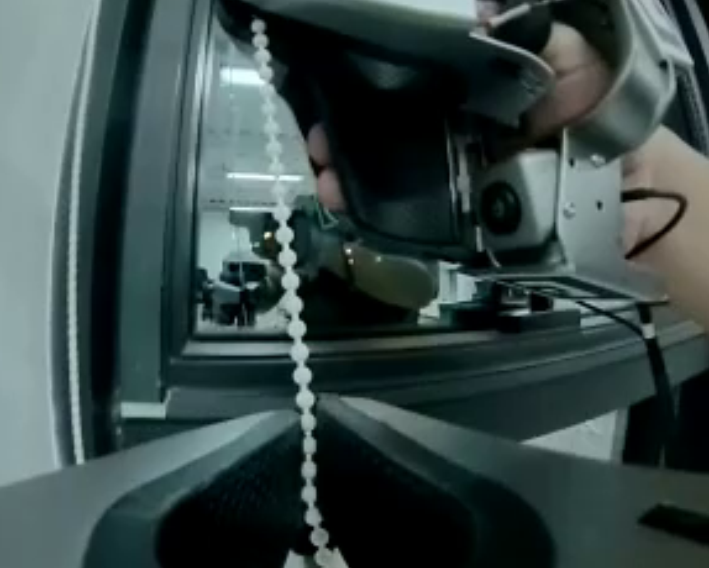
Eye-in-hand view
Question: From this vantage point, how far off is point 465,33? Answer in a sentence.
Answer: Point 465,33 is at a depth of 92mm.

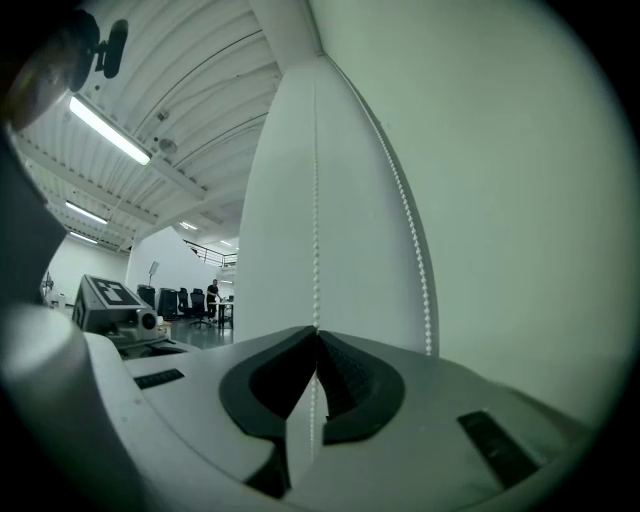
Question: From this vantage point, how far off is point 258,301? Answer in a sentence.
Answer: Point 258,301 is at a depth of 167mm.

